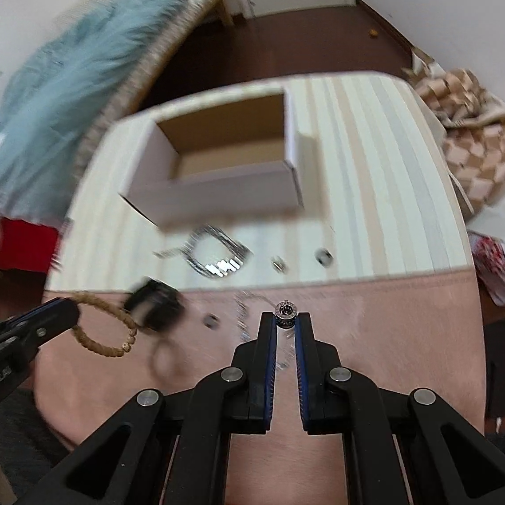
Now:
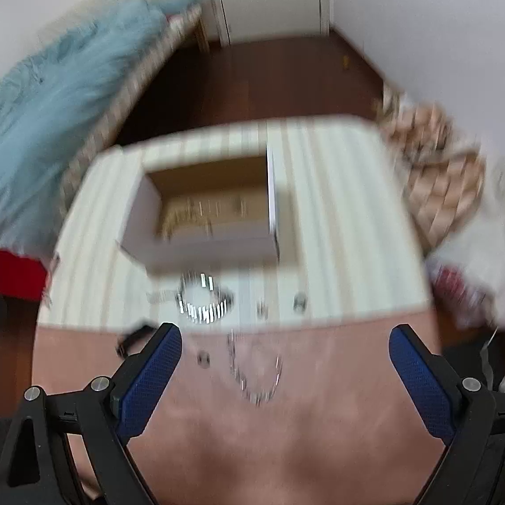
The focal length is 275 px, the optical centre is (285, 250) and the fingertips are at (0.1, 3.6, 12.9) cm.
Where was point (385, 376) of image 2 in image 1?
[423, 347]
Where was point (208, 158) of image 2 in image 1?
[222, 102]
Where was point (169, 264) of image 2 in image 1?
[178, 217]
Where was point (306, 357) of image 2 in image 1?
[330, 320]
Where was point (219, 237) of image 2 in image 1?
[231, 174]
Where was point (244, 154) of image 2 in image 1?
[262, 95]
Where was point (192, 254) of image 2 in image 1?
[202, 202]
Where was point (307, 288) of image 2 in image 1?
[333, 243]
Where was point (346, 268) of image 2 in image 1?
[378, 221]
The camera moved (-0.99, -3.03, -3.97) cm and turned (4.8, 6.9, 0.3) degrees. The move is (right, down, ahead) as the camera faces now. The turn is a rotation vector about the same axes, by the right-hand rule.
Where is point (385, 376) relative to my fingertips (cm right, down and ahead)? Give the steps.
In image 1: (423, 347)
Lens distortion: too large to triangulate
Estimated depth ≈ 25.1 cm
Right of the camera ≈ 10.5 cm
Down from the camera ≈ 13.1 cm
Offset = (right, down, depth) − fingertips = (10.5, 13.1, 25.1) − (0.1, 3.6, 12.9) = (10.4, 9.5, 12.2) cm
Between the fingers? no
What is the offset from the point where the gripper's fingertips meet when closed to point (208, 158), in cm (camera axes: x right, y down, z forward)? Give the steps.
In image 1: (222, 102)
Lens distortion: too large to triangulate
Estimated depth ≈ 32.7 cm
Right of the camera ≈ -9.7 cm
Down from the camera ≈ -11.8 cm
Offset = (right, down, depth) − fingertips = (-9.7, -11.8, 32.7) − (0.1, 3.6, 12.9) = (-9.8, -15.4, 19.8) cm
Between the fingers? no
